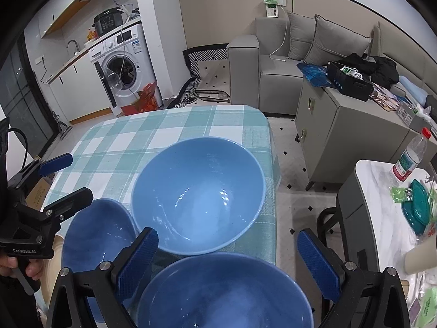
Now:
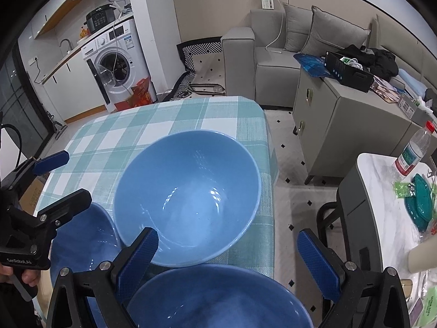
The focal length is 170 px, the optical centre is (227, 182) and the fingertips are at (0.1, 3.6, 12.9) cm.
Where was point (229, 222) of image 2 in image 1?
[236, 219]
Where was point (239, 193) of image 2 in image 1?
[245, 194]
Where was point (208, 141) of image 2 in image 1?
[216, 147]
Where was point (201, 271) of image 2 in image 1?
[210, 259]
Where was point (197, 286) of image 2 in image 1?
[207, 274]
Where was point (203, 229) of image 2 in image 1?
[212, 225]
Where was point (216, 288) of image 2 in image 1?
[224, 275]
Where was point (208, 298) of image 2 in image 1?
[217, 285]
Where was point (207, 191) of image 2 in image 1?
[216, 192]
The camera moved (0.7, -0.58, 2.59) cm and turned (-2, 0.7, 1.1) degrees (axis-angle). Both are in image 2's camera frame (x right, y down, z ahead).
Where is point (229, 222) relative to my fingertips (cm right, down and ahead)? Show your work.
In image 1: (236, 219)
Lens distortion: small
With the camera's turn undone = (236, 219) rotated by (2, -0.7, -1.1) degrees = (235, 213)
Disparity in y = 213 − 222 = -9 px, too small to triangulate
Depth by eye ≈ 19.9 cm
Right of the camera = (x − centre x) × depth / focal length = (229 − 227) × 19.9 / 170 = 0.2 cm
Down from the camera = (y − centre y) × depth / focal length = (222 − 182) × 19.9 / 170 = 4.7 cm
Offset = (right, down, depth) − fingertips = (0.2, 4.7, 19.9) − (0.1, 3.6, 12.9) = (0.1, 1.1, 7.0) cm
Between the fingers? no
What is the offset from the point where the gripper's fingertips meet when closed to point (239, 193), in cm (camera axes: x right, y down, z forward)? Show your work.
In image 1: (245, 194)
Lens distortion: small
With the camera's turn undone = (245, 194) rotated by (2, -0.7, -1.1) degrees = (243, 188)
Disparity in y = 188 − 193 = -5 px, too small to triangulate
Depth by eye ≈ 19.6 cm
Right of the camera = (x − centre x) × depth / focal length = (239 − 227) × 19.6 / 170 = 1.4 cm
Down from the camera = (y − centre y) × depth / focal length = (193 − 182) × 19.6 / 170 = 1.3 cm
Offset = (right, down, depth) − fingertips = (1.4, 1.3, 19.6) − (0.1, 3.6, 12.9) = (1.3, -2.3, 6.7) cm
Between the fingers? no
